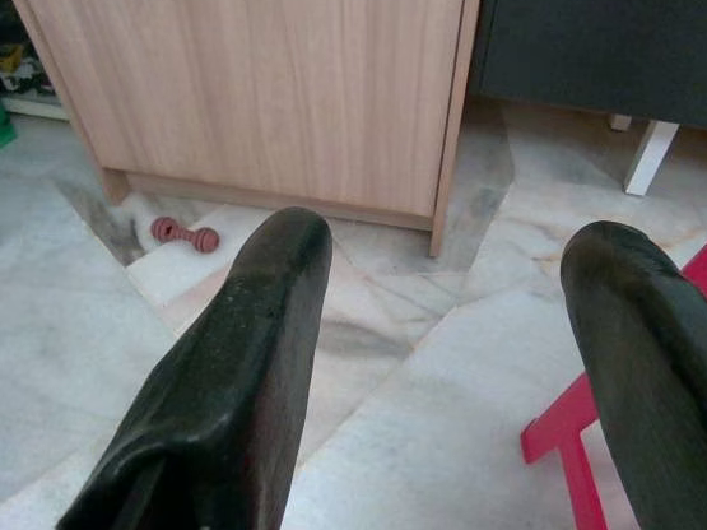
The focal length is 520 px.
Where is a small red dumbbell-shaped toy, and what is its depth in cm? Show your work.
Location: (166, 228)
Edges: (151, 226), (218, 243)
Apparent size = √((218 - 151)² + (243 - 226)²) = 69 px
Actual size ≈ 10.9 cm
Distance = focal length · actual size / apparent size = 520 · 10.9 / 69 = 82.1 cm
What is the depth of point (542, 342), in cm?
74.6
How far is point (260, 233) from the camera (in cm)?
9.3
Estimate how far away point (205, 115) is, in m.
0.717
